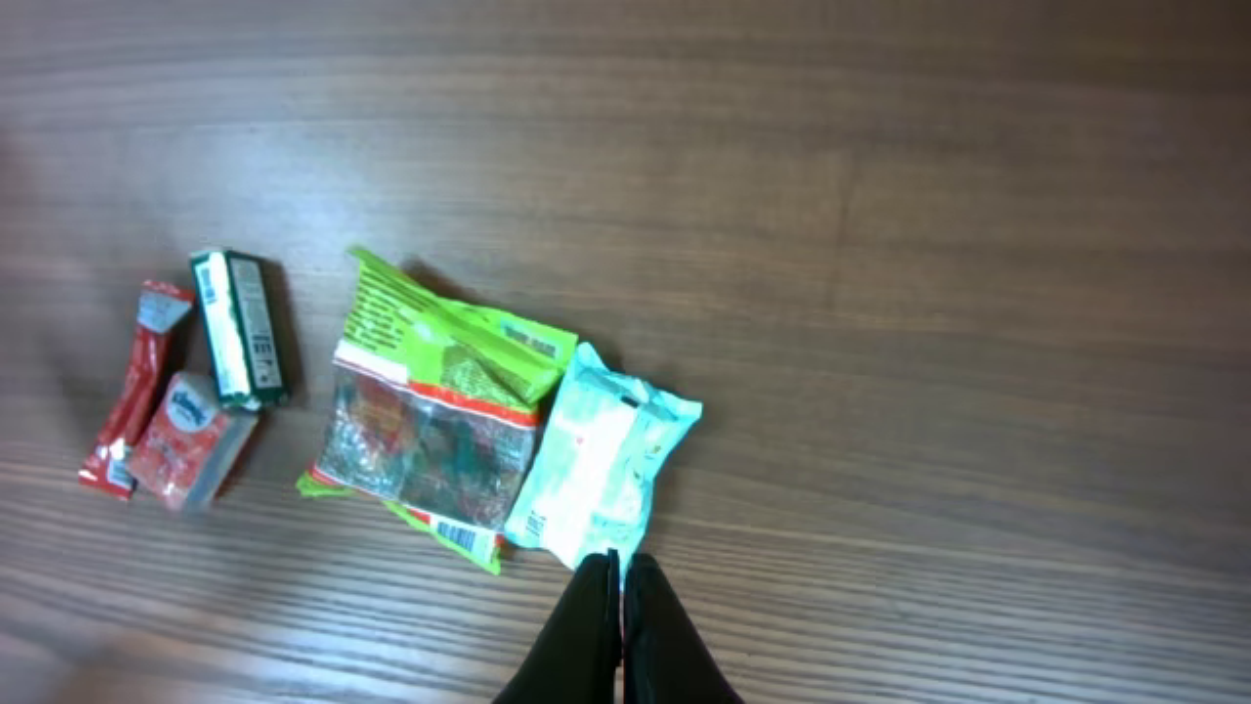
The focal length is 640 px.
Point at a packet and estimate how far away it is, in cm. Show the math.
Position in the image: (618, 423)
Endpoints: (557, 555), (639, 379)
Apparent size = sqrt((639 - 557)^2 + (555 - 379)^2) = 194 px
Actual size ≈ 10.9 cm
Distance from the camera = focal length * actual size / apparent size = 640 * 10.9 / 194 = 36.0 cm
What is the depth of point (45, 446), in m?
0.438
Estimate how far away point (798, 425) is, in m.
0.364
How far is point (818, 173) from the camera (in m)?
0.364
